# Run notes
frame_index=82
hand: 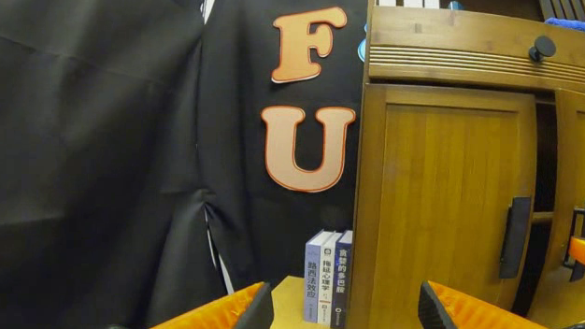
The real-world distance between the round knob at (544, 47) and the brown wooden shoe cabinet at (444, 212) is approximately 0.338 m.
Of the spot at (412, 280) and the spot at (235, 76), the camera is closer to the spot at (412, 280).
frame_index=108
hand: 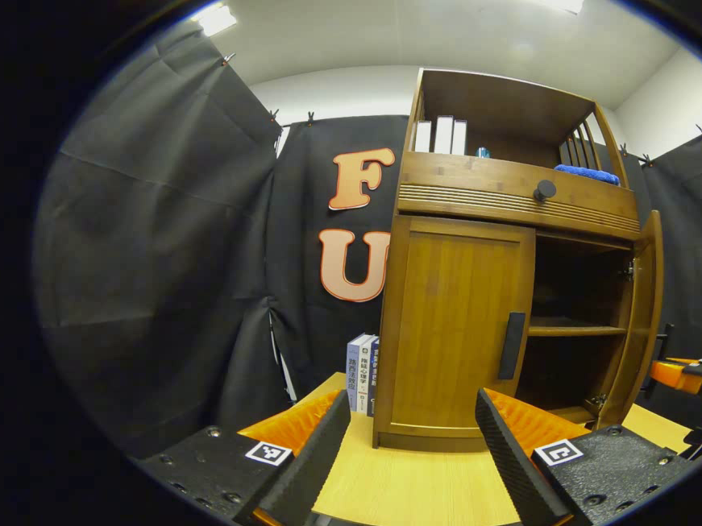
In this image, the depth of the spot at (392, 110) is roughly 1.110 m.
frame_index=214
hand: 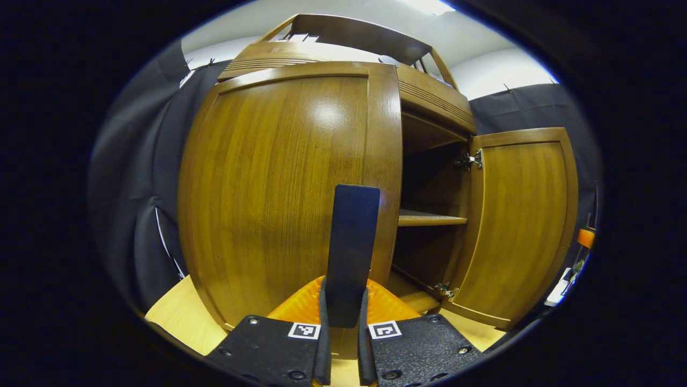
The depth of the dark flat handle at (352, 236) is 0.111 m.
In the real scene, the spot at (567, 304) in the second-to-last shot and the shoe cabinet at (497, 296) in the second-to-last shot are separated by 0.444 m, point to point.
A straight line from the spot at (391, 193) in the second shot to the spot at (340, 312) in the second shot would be 0.605 m long.
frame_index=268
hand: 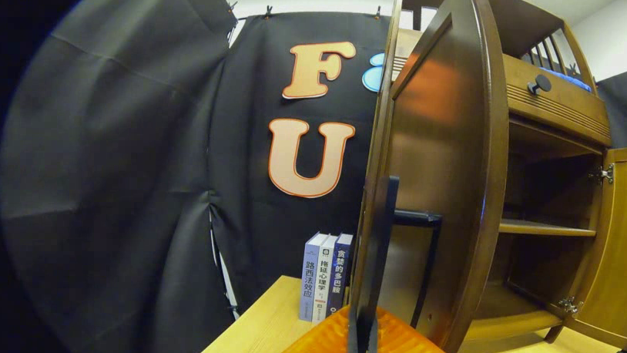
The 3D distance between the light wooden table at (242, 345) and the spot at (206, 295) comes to 0.538 m.
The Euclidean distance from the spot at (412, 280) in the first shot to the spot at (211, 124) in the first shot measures 0.889 m.
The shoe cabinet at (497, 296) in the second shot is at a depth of 0.412 m.
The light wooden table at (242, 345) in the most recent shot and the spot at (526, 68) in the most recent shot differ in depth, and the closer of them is the spot at (526, 68) in the most recent shot.
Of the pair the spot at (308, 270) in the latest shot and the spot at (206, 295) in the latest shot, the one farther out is the spot at (206, 295) in the latest shot.
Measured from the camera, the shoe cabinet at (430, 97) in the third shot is 0.254 m away.
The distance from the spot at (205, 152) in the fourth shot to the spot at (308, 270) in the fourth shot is 0.648 m.
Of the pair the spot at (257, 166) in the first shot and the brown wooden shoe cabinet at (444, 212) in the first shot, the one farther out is the spot at (257, 166) in the first shot.
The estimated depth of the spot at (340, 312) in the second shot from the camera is 1.080 m.
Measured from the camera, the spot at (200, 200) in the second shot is 0.709 m away.
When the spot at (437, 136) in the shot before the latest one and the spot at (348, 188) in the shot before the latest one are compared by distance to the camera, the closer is the spot at (348, 188) in the shot before the latest one.
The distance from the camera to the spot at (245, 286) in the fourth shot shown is 0.971 m.
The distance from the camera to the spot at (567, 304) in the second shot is 0.588 m.
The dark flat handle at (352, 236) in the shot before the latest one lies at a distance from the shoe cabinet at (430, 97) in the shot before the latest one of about 0.338 m.
